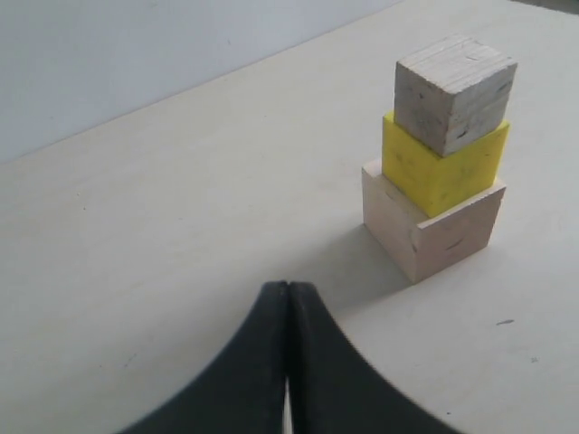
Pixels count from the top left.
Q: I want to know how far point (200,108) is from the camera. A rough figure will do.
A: 600 mm
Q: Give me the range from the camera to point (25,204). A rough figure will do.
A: 520 mm
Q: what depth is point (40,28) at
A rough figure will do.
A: 500 mm
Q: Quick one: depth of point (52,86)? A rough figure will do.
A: 545 mm
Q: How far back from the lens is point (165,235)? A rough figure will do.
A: 459 mm
